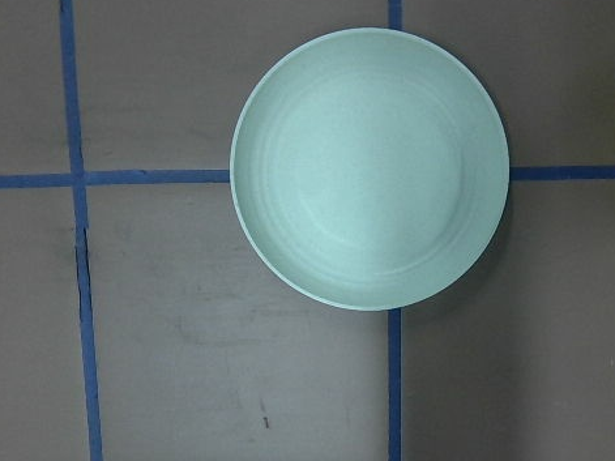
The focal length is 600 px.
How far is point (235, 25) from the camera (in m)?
0.445
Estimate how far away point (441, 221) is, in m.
0.459
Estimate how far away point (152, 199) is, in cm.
46.3
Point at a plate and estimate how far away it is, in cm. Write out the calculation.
Location: (370, 158)
Edges: (369, 28), (369, 308)
Size in pixels = 308 - 28 = 280 px
Real size ≈ 20.0 cm
Distance = focal length · real size / size in pixels = 600 · 20.0 / 280 = 42.9 cm
